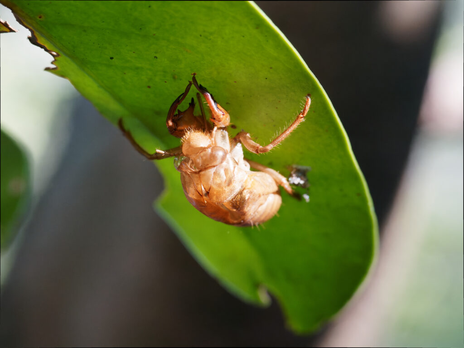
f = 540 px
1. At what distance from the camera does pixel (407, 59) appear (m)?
The depth of pixel (407, 59) is 0.123m.
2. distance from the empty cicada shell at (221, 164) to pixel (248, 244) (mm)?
The segment joining the empty cicada shell at (221, 164) and pixel (248, 244) has a length of 24mm.
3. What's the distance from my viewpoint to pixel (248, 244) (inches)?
Relative to the camera, pixel (248, 244) sits at a depth of 4.3in.
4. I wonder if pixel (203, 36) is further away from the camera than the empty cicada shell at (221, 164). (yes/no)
no
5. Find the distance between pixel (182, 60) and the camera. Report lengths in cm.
From the lens, pixel (182, 60) is about 7.4cm away.
